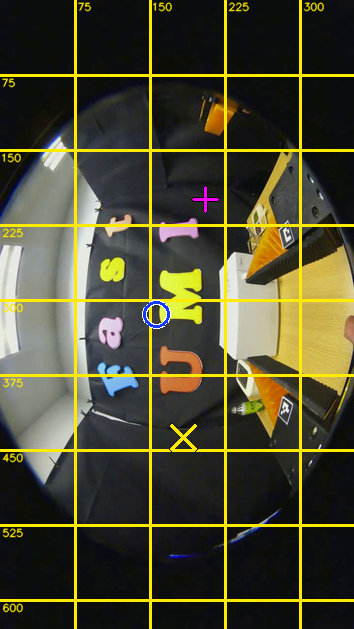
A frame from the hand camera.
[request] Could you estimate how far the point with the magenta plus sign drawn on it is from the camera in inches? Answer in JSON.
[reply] {"answer_in": 34}
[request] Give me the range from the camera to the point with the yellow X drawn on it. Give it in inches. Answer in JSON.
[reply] {"answer_in": 31}
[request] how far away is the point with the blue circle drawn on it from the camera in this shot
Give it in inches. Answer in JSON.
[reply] {"answer_in": 37}
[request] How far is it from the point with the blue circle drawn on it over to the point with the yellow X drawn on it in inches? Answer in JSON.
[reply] {"answer_in": 33}
